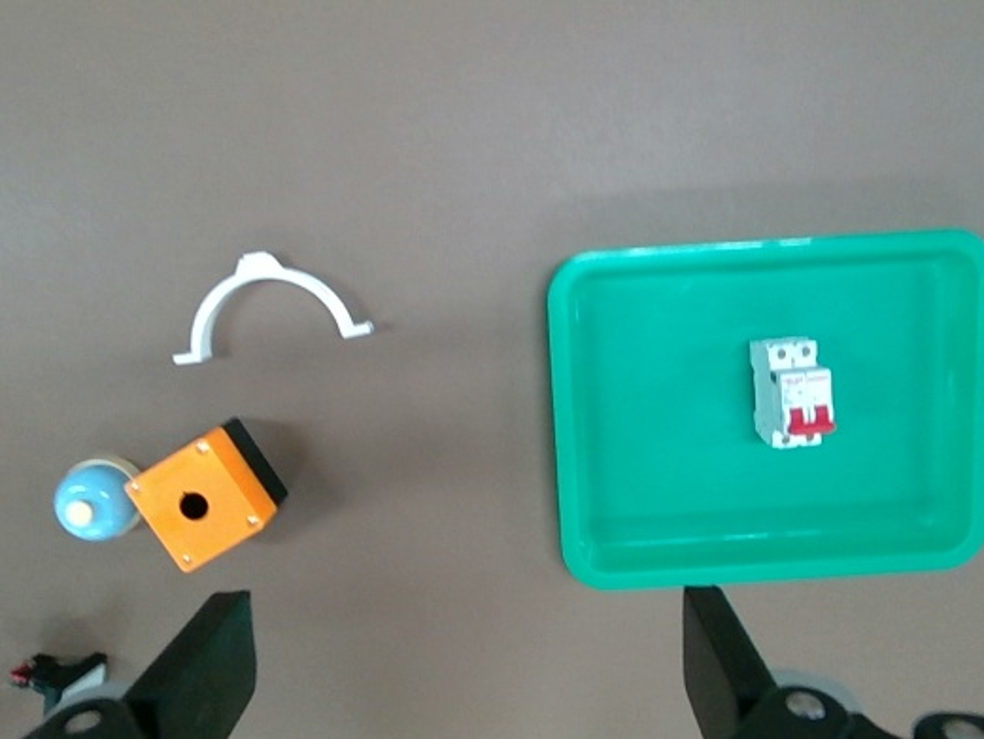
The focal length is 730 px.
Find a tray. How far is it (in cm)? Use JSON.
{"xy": [624, 503], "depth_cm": 58.7}
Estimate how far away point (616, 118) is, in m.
0.54
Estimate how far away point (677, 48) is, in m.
0.53
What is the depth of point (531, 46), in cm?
53.4
